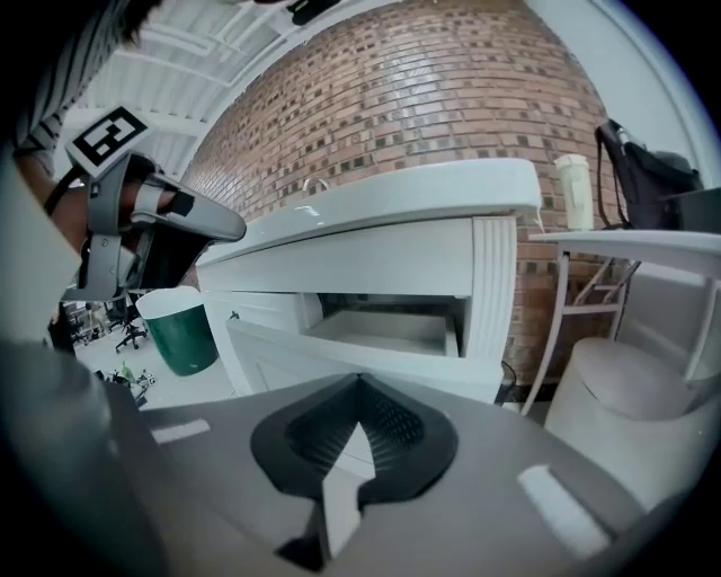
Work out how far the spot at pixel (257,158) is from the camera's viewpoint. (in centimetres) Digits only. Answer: 83.0
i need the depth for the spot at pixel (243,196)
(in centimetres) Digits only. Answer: 96.7
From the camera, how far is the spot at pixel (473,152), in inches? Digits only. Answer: 17.5
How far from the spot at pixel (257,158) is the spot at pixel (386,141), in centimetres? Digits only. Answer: 86.4
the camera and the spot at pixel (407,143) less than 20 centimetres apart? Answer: no
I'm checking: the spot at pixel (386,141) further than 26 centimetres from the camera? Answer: yes
